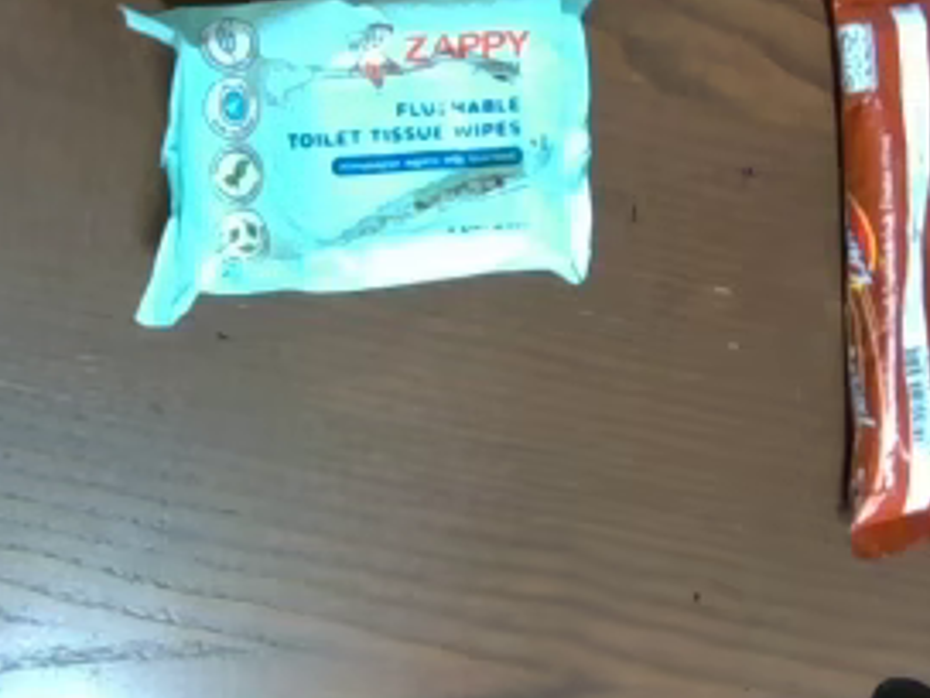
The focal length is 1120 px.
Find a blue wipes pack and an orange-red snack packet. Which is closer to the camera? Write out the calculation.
Blue wipes pack: at (377, 155), depth ~ 27.5 cm
Orange-red snack packet: at (907, 5), depth ~ 33.2 cm
Compare the depths: 27.5 < 33.2
Closer: blue wipes pack
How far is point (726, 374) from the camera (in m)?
0.34
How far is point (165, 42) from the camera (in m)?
0.27
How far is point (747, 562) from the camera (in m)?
0.36
